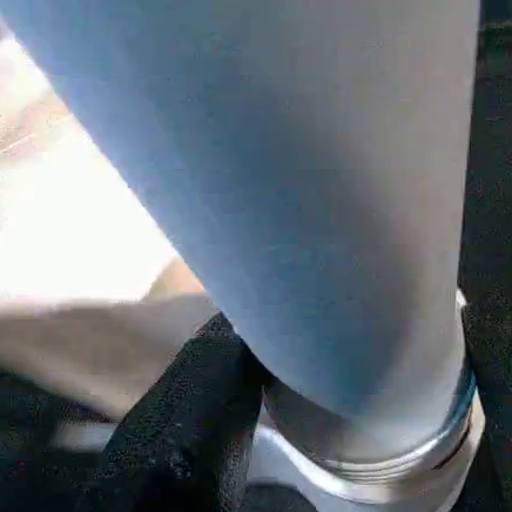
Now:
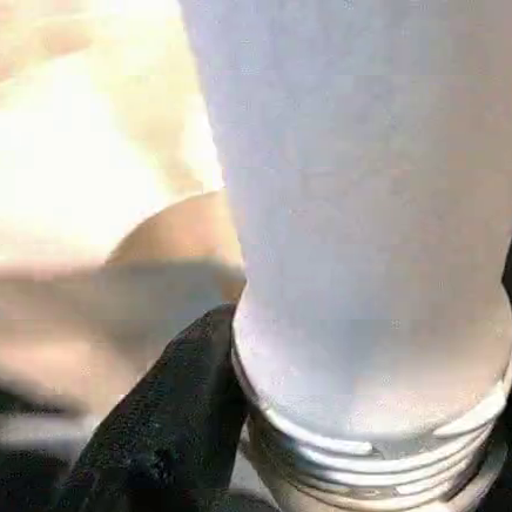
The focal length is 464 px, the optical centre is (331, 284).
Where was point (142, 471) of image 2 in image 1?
on the gripper
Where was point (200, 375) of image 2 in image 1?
on the gripper
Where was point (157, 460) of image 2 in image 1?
on the gripper
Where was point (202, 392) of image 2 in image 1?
on the gripper
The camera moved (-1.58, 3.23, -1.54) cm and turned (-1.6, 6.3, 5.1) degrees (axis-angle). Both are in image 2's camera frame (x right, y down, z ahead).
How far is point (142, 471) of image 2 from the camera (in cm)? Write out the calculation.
Match in image 1: it moves with the camera, so can't triangulate
Estimated depth ≈ 5.9 cm
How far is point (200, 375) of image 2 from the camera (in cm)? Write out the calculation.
Match in image 1: it moves with the camera, so can't triangulate
Estimated depth ≈ 7.4 cm
